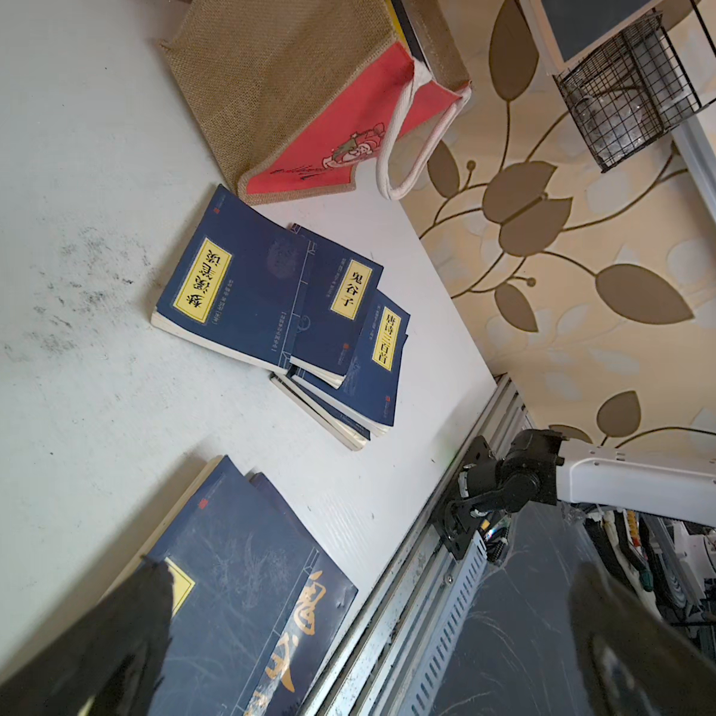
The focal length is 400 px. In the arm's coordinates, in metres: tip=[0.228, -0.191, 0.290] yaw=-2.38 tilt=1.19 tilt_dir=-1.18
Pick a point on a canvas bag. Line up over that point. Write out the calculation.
Canvas bag: pixel (303, 83)
Where the gripper would land: (92, 613)
Error right in the picture: about 0.007 m
Error up in the picture: about 0.412 m
Picture right, in the arm's axes = (cos(yaw), sin(yaw)) = (cos(-2.38), sin(-2.38)) = (-0.724, -0.690)
Picture up, in the arm's axes = (-sin(yaw), cos(yaw)) = (0.690, -0.724)
Move = error right * picture right + error up * picture up = 0.007 * (-0.724, -0.690) + 0.412 * (0.690, -0.724) = (0.279, -0.303) m
New position = tip + move = (0.228, -0.191) + (0.279, -0.303) = (0.507, -0.494) m
Length of the move = sqrt(0.279^2 + (-0.303)^2) = 0.412 m
Lined up before the move (within 0.02 m)? 0.412 >= 0.02, so no
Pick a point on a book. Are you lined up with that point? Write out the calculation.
Book: pixel (231, 299)
Where the gripper would land: (92, 613)
Error right in the picture: about 0.031 m
Error up in the picture: about 0.252 m
Picture right, in the arm's axes = (cos(yaw), sin(yaw)) = (cos(-2.38), sin(-2.38)) = (-0.724, -0.690)
Picture up, in the arm's axes = (-sin(yaw), cos(yaw)) = (0.690, -0.724)
Move = error right * picture right + error up * picture up = 0.031 * (-0.724, -0.690) + 0.252 * (0.690, -0.724) = (0.151, -0.204) m
New position = tip + move = (0.228, -0.191) + (0.151, -0.204) = (0.379, -0.395) m
Length of the move = sqrt(0.151^2 + (-0.204)^2) = 0.254 m
Lined up (within 0.02 m)? 0.254 >= 0.02, so no
